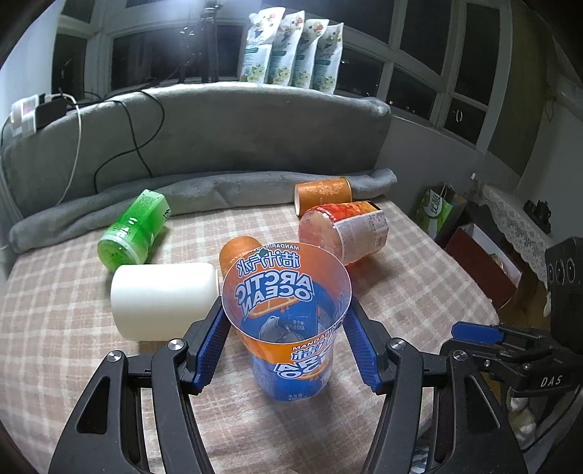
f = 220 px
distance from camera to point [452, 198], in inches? 26.9 in
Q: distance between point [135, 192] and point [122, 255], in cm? 14.8 cm
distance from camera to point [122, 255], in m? 0.202 m
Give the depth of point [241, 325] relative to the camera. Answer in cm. 13.0 cm
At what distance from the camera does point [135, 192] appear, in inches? 11.7 in
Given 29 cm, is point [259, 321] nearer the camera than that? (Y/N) Y
